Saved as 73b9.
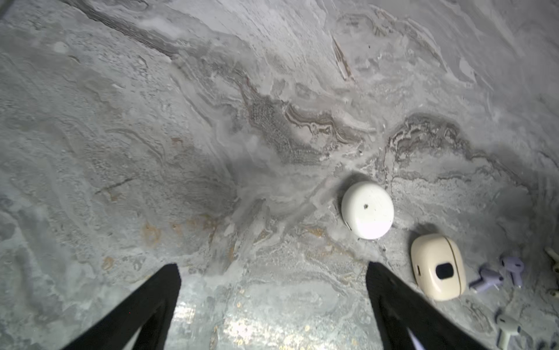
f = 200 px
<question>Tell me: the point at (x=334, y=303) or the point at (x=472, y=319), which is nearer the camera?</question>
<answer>The point at (x=334, y=303)</answer>
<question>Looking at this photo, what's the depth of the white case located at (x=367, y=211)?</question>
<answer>17.5 cm</answer>
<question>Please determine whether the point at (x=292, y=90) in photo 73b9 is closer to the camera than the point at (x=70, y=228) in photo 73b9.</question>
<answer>No</answer>
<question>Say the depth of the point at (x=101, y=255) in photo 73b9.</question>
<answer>14.7 cm</answer>
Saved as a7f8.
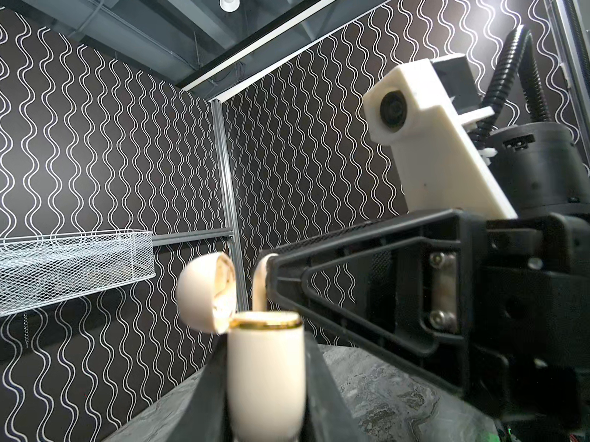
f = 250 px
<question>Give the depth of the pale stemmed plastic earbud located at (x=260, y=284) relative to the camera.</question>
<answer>10.3 cm</answer>
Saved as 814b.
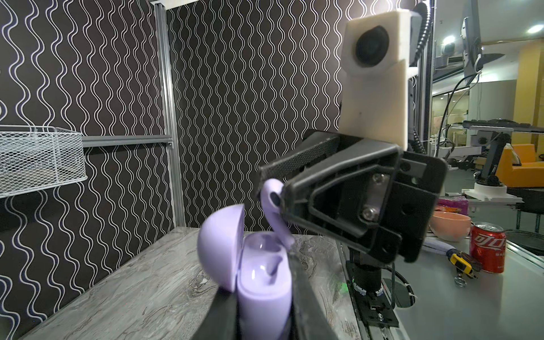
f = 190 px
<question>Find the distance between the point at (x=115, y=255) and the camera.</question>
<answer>65.1 cm</answer>
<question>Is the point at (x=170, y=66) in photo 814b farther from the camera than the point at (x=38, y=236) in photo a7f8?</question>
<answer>Yes</answer>
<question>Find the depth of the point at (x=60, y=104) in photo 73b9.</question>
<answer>15.8 cm</answer>
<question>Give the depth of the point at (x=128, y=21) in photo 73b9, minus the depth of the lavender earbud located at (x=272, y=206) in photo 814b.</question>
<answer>9.4 cm</answer>
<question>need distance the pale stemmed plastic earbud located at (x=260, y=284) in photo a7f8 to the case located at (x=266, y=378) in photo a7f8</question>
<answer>4.3 cm</answer>
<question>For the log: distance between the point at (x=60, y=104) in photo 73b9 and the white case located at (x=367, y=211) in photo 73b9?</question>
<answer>27.1 cm</answer>
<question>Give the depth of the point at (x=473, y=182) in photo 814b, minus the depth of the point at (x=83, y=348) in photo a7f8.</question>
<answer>55.6 cm</answer>
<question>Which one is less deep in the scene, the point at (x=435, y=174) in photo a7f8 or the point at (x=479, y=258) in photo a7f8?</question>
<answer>The point at (x=479, y=258) in photo a7f8</answer>
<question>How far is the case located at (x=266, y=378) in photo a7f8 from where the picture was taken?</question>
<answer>6.3 cm</answer>
